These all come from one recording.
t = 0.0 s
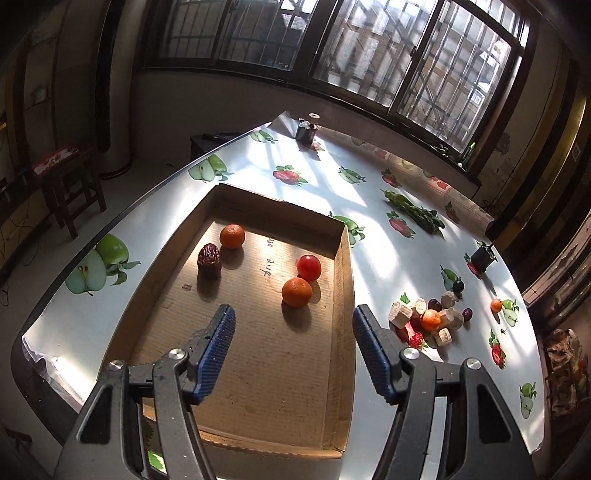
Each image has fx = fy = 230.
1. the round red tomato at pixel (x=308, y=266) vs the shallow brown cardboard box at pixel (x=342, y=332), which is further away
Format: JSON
{"result": "round red tomato"}
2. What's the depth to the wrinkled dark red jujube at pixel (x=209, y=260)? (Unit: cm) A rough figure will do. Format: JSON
{"result_cm": 23}
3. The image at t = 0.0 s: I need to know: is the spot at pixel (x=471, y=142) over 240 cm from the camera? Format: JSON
{"result": false}
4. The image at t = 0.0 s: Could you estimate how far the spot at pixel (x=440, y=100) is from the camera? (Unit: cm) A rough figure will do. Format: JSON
{"result_cm": 96}
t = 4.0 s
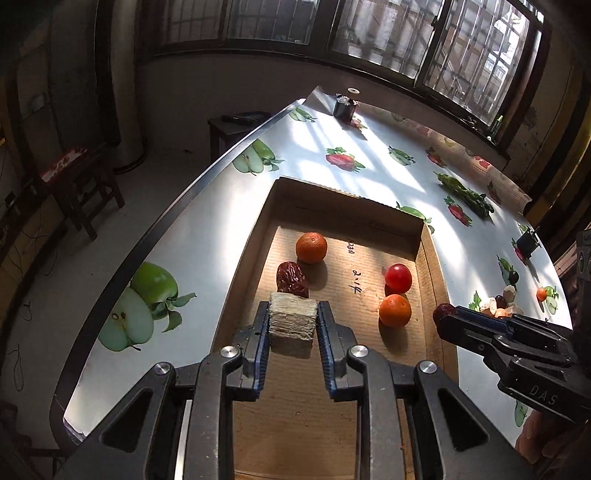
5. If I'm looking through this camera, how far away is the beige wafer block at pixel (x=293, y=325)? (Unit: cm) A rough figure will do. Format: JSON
{"result_cm": 10}
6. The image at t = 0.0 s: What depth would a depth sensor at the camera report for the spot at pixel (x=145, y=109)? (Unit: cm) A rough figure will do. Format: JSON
{"result_cm": 124}
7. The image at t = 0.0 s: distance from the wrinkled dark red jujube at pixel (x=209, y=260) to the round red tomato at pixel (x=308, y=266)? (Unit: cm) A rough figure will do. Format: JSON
{"result_cm": 11}
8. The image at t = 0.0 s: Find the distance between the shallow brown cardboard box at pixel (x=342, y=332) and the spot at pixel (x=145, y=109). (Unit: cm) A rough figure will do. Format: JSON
{"result_cm": 197}
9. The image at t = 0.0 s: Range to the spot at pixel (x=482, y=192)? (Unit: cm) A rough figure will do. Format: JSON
{"result_cm": 113}
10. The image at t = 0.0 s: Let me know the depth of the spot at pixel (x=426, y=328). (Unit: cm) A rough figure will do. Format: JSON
{"result_cm": 27}
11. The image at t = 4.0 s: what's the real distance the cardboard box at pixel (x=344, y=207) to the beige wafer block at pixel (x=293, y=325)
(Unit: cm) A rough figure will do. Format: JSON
{"result_cm": 20}
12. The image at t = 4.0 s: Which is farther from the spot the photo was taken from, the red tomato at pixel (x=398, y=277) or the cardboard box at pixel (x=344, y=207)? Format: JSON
{"result": "cardboard box"}
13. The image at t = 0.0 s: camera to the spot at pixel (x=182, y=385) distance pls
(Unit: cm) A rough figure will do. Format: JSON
{"result_cm": 6}
